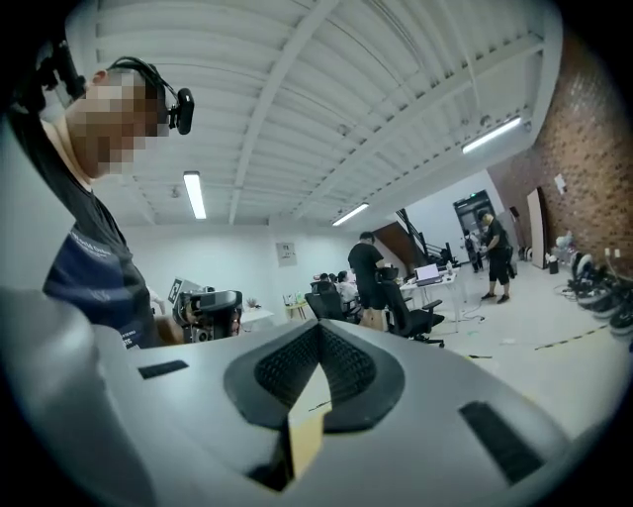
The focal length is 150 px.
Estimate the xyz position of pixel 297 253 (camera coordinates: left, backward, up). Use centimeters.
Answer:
(50.2, -376.8, -8.6)

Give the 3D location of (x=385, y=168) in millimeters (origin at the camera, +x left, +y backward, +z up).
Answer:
(-1347, -2603, 1596)

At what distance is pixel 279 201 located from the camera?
317.0cm

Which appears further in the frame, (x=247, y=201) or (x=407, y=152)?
(x=247, y=201)

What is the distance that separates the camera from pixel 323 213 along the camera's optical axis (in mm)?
4282

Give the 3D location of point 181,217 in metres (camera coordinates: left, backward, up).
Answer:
(2.856, -2.486, 0.680)

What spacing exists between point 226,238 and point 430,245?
8.314 meters

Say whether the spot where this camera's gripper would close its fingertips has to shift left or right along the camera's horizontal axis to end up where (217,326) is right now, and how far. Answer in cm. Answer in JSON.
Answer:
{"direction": "left", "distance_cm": 18.1}

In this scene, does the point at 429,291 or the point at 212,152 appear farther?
the point at 429,291

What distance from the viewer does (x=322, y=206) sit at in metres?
3.812

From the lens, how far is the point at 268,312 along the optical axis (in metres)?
2.315

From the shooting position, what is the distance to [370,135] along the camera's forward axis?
69.81 inches

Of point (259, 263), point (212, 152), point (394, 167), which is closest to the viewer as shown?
point (212, 152)

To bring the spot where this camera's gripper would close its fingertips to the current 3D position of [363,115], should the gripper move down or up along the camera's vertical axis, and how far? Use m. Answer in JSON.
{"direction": "up", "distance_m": 1.713}

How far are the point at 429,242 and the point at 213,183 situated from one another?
332.72 inches

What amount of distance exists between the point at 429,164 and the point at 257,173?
3316 mm

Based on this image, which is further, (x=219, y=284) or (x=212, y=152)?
(x=219, y=284)

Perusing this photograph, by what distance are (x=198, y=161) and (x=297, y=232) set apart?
276.1cm

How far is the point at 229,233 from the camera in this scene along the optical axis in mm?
3113

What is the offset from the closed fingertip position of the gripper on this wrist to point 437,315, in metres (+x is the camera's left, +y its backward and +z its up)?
(-1.352, -1.218, -0.681)

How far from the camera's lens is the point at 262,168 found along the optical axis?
2096 mm

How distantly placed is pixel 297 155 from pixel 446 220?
764.9 cm

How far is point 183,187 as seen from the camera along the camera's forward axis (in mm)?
1827

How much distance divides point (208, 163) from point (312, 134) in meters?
1.485

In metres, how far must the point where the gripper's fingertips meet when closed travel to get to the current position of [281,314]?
3.373

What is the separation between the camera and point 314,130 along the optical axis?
1.603 meters

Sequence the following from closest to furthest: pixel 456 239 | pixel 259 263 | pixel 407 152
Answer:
pixel 407 152
pixel 259 263
pixel 456 239
